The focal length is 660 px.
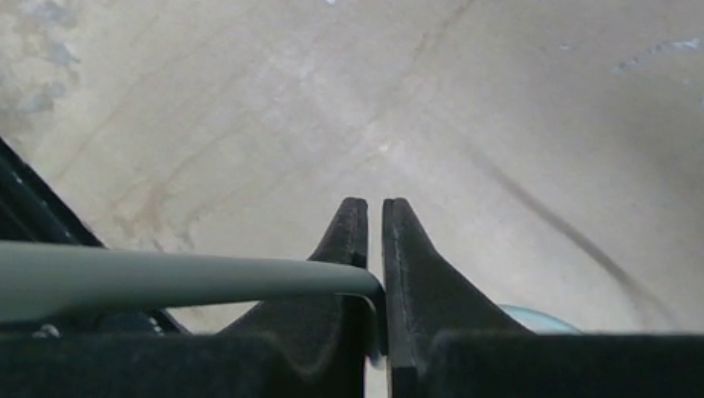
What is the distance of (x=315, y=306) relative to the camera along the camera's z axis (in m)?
0.088

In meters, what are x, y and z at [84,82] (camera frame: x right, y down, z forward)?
(-0.133, -0.058, 0.332)

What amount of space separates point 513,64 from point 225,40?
0.129m

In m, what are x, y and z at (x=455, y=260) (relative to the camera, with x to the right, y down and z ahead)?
(0.042, 0.025, 0.271)

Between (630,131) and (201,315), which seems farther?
(201,315)

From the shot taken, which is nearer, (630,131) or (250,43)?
(630,131)

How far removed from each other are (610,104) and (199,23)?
0.594ft

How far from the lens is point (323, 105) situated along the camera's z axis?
28.1 centimetres

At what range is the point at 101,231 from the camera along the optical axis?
345mm

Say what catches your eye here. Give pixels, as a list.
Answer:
- mint cable [23, 280]

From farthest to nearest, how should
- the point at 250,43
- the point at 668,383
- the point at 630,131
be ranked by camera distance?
the point at 250,43 > the point at 630,131 > the point at 668,383

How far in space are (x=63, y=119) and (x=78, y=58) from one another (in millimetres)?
33

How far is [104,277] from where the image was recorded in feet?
0.210

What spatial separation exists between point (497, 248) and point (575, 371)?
0.770ft

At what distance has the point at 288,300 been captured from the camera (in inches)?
3.54

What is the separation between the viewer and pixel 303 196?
0.964ft

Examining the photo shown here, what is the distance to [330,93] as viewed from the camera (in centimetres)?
27.9

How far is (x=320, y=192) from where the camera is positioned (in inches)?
11.42
